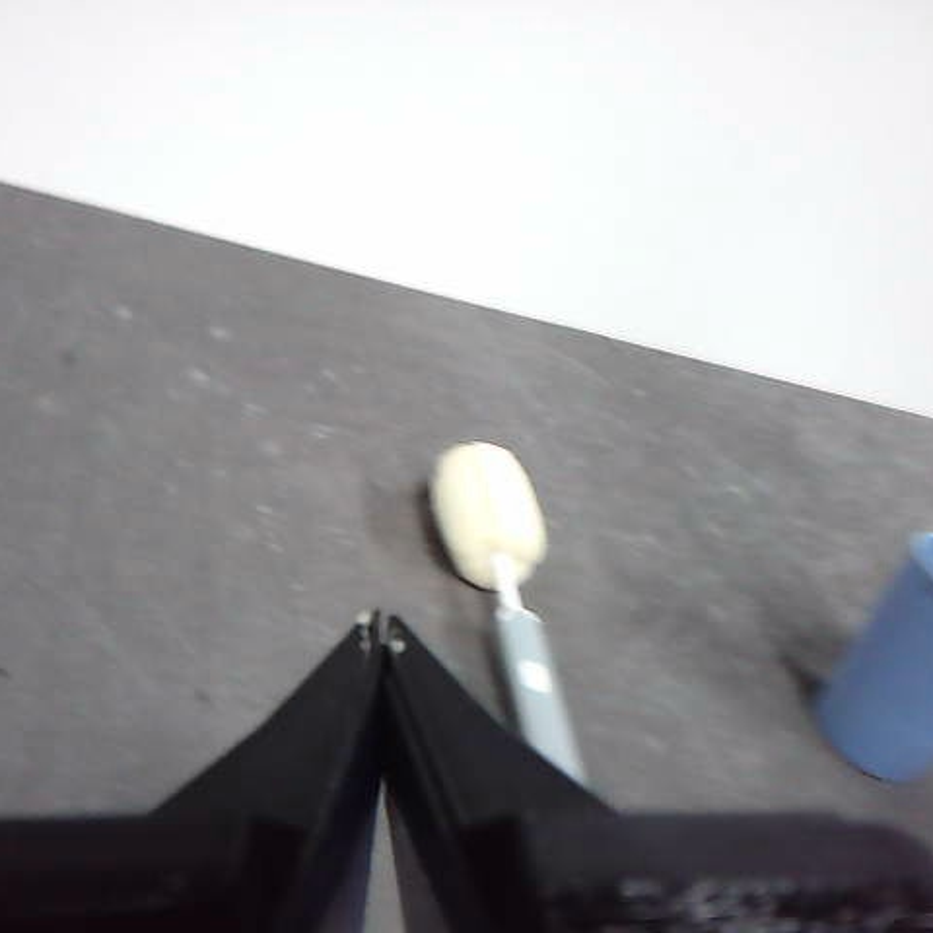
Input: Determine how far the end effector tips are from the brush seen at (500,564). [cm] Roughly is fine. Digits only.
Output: 31
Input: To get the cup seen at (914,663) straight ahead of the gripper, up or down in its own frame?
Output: down
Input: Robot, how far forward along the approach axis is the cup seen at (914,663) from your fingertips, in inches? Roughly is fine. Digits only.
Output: 9
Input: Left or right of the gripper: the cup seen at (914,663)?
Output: right
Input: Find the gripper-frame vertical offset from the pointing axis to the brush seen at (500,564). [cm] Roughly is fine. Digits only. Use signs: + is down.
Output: 13
